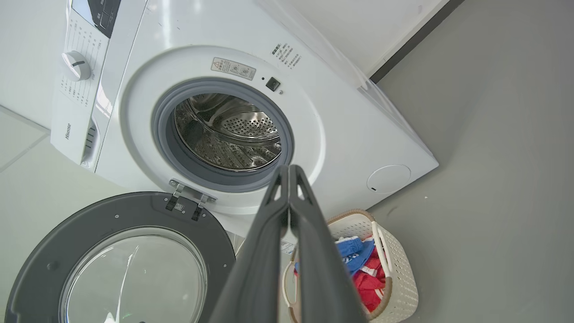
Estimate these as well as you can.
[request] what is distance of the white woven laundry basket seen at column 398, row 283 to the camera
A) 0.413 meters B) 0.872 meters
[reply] A) 0.413 meters
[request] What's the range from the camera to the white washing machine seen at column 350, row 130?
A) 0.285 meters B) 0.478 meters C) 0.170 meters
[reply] B) 0.478 meters
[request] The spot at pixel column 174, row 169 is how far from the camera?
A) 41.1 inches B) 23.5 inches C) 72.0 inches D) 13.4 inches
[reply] B) 23.5 inches
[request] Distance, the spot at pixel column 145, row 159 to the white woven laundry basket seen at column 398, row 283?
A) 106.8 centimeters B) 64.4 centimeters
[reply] B) 64.4 centimeters
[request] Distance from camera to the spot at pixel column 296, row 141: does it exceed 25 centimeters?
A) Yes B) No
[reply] A) Yes
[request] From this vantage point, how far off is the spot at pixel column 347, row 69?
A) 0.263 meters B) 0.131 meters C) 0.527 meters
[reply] C) 0.527 meters
